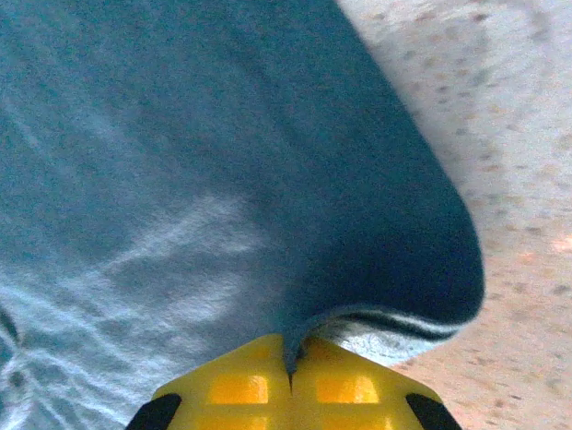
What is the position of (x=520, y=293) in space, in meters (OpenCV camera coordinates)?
(0.064, 0.021, 0.096)

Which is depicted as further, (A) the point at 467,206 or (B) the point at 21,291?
(B) the point at 21,291

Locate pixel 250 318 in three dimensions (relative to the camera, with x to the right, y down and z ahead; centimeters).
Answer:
(-1.2, 3.5, 12.0)

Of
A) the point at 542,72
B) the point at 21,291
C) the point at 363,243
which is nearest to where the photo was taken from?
the point at 542,72

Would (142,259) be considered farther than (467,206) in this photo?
Yes

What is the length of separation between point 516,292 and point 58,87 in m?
0.14

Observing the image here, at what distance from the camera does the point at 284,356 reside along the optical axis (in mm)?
77

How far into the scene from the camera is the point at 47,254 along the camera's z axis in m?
0.13

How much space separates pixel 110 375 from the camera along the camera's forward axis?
14.6 cm

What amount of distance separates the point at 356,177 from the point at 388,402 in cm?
5.5

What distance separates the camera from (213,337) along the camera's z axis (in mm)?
127

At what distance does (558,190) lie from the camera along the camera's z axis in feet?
0.28

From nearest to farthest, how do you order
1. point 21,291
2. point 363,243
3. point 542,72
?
point 542,72 < point 363,243 < point 21,291

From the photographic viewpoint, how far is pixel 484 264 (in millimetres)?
97

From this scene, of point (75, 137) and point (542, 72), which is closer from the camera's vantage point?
point (542, 72)

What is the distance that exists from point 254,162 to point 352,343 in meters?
0.06

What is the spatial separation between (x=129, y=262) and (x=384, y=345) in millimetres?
87

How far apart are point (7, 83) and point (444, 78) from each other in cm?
12.4

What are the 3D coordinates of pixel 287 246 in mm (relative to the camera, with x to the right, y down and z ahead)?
(1, 10, 108)

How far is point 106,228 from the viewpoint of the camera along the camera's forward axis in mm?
119

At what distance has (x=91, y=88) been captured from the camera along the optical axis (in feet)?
0.34

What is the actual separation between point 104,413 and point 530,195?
18.7 cm

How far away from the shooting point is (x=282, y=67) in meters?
0.09
